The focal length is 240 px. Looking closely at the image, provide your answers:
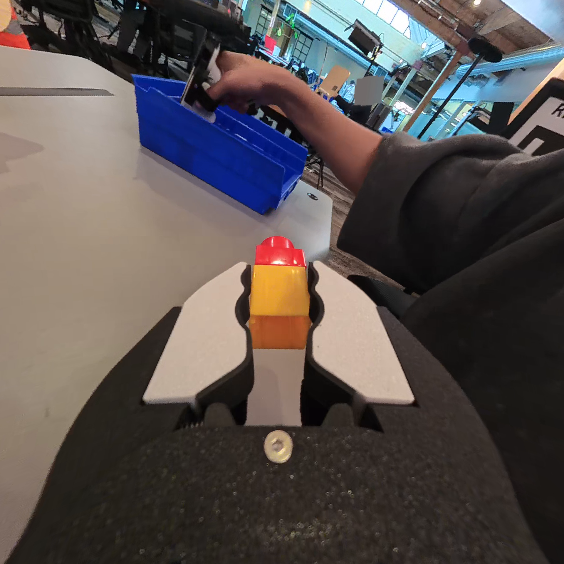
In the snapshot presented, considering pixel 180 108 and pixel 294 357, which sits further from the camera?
pixel 180 108

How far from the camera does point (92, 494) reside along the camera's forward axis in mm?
43

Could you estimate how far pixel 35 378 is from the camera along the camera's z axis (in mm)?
165

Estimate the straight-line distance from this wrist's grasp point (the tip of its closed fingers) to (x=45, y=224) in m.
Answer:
0.273

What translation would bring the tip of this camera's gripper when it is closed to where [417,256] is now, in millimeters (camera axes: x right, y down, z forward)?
(224, -32, 247)

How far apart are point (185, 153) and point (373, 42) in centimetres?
252.4

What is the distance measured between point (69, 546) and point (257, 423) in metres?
0.189

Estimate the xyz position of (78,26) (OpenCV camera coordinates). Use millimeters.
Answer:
(-1904, -2394, 2215)

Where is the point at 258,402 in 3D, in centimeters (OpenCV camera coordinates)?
(-2.2, 11.2, 21.9)

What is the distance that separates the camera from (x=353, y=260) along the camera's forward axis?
6.698ft

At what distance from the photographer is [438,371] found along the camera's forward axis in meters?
0.068

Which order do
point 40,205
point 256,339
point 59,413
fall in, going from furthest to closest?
point 40,205 → point 59,413 → point 256,339

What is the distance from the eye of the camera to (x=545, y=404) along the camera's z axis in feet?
0.702

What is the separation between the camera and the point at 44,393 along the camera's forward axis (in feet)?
0.531

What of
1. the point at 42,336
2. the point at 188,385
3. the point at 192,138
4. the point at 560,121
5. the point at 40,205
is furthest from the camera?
the point at 560,121

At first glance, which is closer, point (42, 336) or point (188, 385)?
point (188, 385)

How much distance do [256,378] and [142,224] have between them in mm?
244

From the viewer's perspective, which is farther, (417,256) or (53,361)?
(417,256)

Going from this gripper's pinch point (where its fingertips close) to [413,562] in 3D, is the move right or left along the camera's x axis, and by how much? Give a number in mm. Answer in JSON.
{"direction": "right", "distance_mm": 21}

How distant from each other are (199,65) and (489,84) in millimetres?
7167

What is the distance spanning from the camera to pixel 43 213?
255 mm

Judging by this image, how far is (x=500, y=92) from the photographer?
14.569ft

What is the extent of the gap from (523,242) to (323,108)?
355mm

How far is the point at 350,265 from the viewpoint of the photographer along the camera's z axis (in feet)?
6.417

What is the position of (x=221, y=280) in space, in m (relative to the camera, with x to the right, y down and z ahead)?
(-0.027, -0.001, 0.108)

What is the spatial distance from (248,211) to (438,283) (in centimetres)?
35.5

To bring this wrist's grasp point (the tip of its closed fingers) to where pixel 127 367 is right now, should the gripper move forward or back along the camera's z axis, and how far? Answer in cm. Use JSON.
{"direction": "back", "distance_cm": 7.3}
